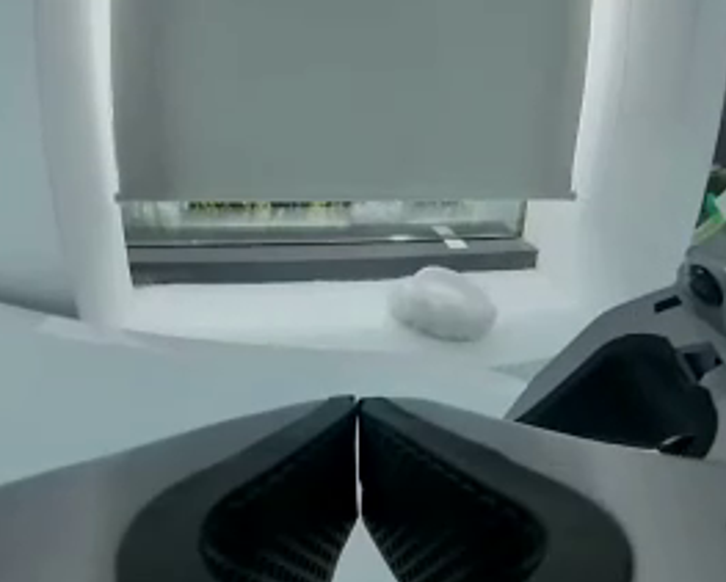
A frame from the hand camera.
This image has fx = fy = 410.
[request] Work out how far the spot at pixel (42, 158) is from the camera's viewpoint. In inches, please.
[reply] The distance between the lens and the spot at pixel (42, 158) is 13.9 in.
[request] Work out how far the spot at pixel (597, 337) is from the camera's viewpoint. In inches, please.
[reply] The distance between the lens and the spot at pixel (597, 337) is 7.2 in.
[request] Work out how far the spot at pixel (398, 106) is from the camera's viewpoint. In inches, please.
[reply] The distance between the lens and the spot at pixel (398, 106) is 21.0 in.
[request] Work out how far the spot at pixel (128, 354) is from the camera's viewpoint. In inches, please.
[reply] The distance between the lens and the spot at pixel (128, 354) is 15.4 in.
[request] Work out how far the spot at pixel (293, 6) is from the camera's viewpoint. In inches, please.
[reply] The distance between the lens and the spot at pixel (293, 6) is 17.5 in.
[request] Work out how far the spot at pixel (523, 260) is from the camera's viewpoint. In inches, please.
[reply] The distance between the lens and the spot at pixel (523, 260) is 32.1 in.
